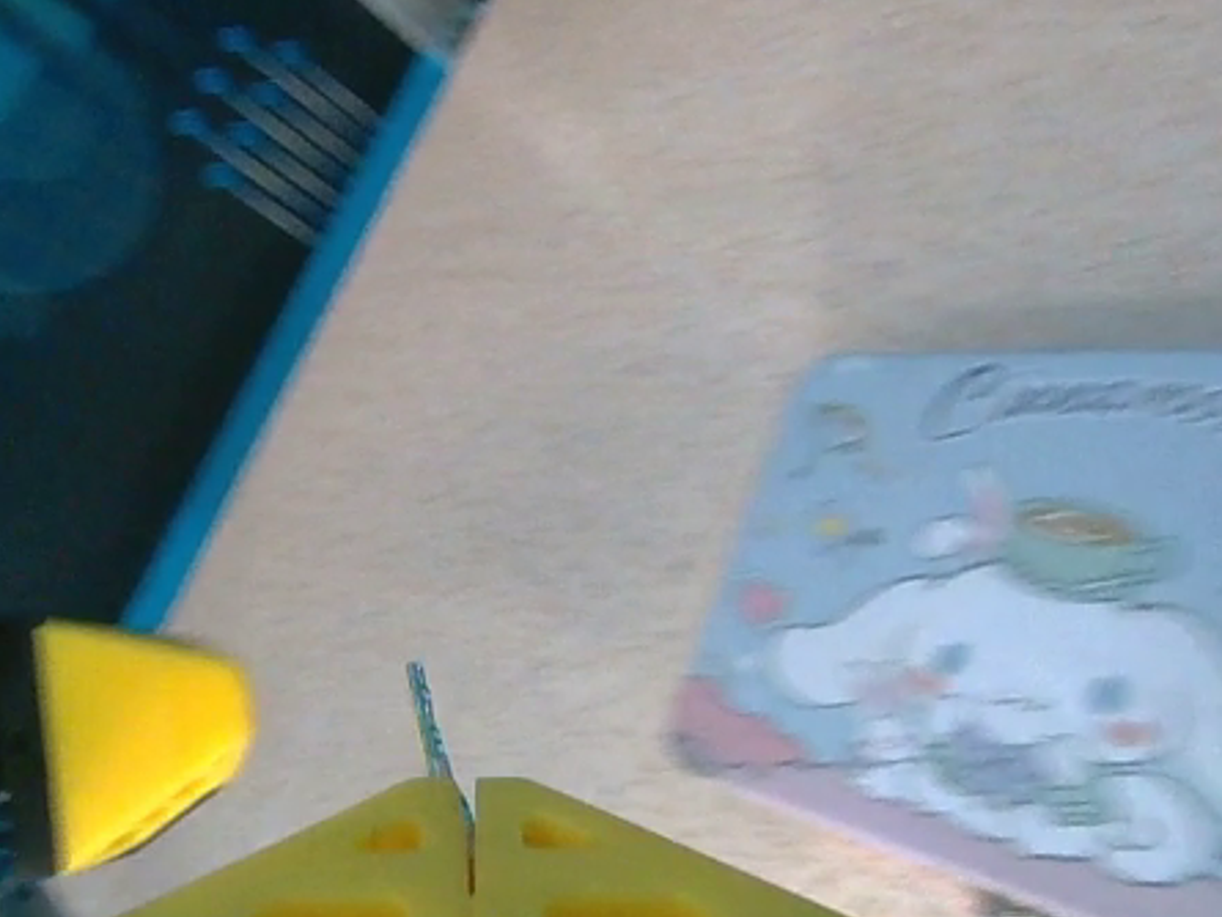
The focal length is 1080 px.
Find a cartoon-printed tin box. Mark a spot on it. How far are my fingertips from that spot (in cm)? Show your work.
Where the fingertips would meet: at (473, 835), depth ≈ 9.3 cm
Cartoon-printed tin box: at (1017, 632), depth ≈ 24.3 cm
Forward = object depth − fingertip depth = 24.3 − 9.3 = 15.0 cm
Right of the fingertips ≈ 12.6 cm
Down from the fingertips ≈ 1.0 cm
Straight-line distance = √(forward² + right² + down²) = √(15.0² + 12.6² + 1.0²) = 19.6 cm
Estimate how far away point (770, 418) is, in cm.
42.6
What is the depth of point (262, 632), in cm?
62.5
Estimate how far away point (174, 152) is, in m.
0.779
